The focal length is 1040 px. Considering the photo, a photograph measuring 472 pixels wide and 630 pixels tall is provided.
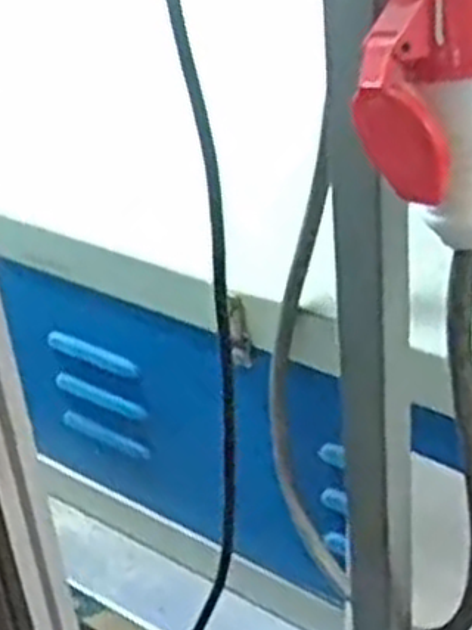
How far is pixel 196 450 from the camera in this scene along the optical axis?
3.129ft

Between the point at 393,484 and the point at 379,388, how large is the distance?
71 millimetres

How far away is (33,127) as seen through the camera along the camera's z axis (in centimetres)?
84.6

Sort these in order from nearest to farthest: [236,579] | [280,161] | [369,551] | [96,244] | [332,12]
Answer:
[332,12] < [369,551] < [280,161] < [96,244] < [236,579]

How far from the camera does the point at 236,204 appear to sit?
760mm

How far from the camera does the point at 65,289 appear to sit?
954 mm

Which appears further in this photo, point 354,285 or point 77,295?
point 77,295

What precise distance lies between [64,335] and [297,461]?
27.8cm

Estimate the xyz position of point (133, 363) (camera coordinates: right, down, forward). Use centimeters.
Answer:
(-9.3, 4.4, 94.8)

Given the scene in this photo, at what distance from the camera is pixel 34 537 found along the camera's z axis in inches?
20.98

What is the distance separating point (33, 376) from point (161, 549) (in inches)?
8.66

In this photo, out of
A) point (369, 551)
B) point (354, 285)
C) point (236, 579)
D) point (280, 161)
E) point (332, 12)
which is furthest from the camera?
point (236, 579)

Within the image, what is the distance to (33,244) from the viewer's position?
3.065ft

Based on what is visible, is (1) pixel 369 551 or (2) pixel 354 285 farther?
(1) pixel 369 551

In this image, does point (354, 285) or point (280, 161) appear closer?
point (354, 285)

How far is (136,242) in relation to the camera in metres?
0.851

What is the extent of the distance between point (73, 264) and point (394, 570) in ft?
1.353

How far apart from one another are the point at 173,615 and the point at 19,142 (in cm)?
46.7

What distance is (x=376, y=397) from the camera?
586 millimetres

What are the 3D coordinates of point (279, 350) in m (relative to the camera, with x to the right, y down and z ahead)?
(0.034, 0.027, 0.800)

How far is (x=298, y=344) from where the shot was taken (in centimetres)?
78.6

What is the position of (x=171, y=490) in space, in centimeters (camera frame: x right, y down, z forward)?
(-6.2, 17.0, 101.1)
